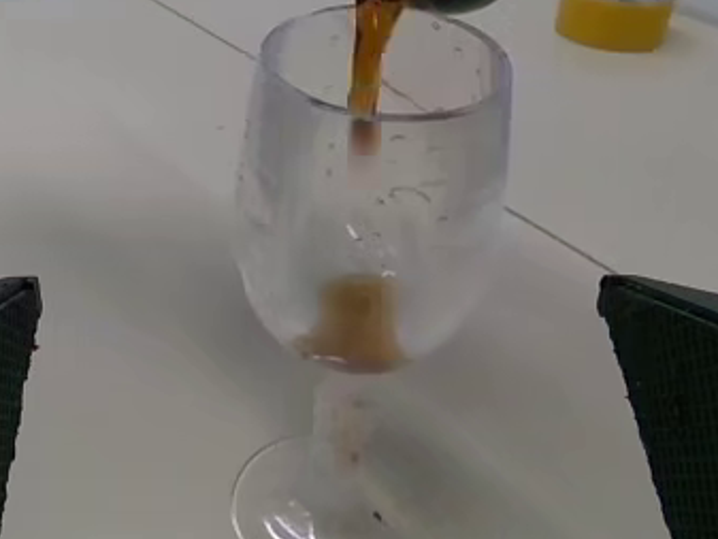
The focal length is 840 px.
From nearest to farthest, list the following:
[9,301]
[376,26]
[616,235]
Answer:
[9,301] < [376,26] < [616,235]

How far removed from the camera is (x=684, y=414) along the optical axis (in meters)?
0.09

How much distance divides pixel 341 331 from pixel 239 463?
121mm

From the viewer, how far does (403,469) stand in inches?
12.55

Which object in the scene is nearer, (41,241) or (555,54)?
(41,241)

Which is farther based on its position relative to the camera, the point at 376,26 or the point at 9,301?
the point at 376,26

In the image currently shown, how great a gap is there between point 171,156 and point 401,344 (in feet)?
1.02

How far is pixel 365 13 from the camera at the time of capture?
206 mm

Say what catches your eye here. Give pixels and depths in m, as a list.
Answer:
- drink (367, 54): 0.206 m

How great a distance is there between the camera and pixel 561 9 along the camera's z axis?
2.289ft

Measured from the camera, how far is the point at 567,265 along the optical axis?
1.441ft

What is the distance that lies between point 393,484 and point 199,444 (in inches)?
2.86

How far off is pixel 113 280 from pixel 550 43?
1.461 feet

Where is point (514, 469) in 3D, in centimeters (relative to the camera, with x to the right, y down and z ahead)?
(5.6, 7.3, 32.5)

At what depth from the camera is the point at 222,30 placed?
668mm

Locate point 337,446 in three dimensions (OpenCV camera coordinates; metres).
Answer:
(-0.008, 0.058, 0.283)

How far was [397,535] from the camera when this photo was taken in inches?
11.62

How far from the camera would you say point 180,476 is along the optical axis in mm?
302
